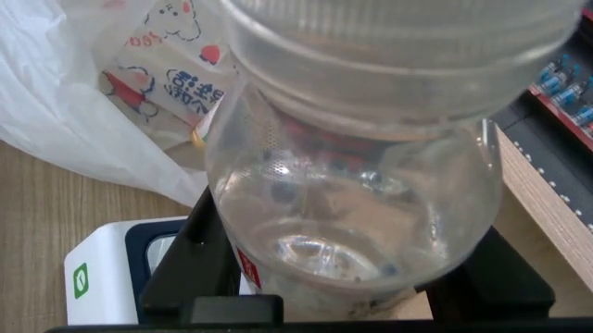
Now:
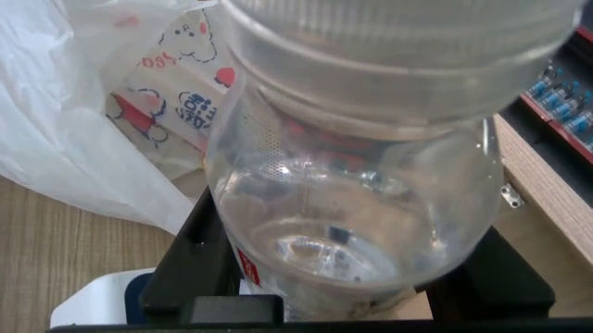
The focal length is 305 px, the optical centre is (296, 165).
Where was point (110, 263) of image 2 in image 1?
[111, 220]
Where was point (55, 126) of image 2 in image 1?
[55, 100]
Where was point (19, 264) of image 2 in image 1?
[34, 219]
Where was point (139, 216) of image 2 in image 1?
[134, 180]
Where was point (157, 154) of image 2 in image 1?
[148, 127]
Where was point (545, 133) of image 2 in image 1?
[533, 107]
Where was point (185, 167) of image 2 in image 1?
[176, 140]
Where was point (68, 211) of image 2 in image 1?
[71, 177]
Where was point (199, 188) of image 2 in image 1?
[189, 158]
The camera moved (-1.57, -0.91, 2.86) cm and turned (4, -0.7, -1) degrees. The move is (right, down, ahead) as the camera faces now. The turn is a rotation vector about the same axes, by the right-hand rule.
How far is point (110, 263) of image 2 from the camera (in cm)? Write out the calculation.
Same point in image 1: (111, 220)
Lens distortion: small
With the camera's turn undone = (111, 220) rotated by (-4, 0.7, 1) degrees = (112, 239)
Parallax in y = 239 - 263 = -24 px
Pixels from centre = 239 - 165 = 74 px
Depth = (focal length × move down - pixels from centre × move ahead) / parallax = (305 × (-0.91) - 74 × 2.86) / (-24) = (-277.55 - 211.64) / (-24) = -489.19 / (-24) = 20.4 cm
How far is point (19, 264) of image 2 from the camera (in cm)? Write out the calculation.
Same point in image 1: (34, 219)
Lens distortion: small
With the camera's turn undone = (34, 219) rotated by (-4, 0.7, 1) degrees = (36, 236)
Parallax in y = 236 - 264 = -28 px
Pixels from centre = 236 - 165 = 71 px
Depth = (focal length × move down - pixels from centre × move ahead) / parallax = (305 × (-0.91) - 71 × 2.86) / (-28) = (-277.55 - 203.06) / (-28) = -480.61 / (-28) = 17.2 cm
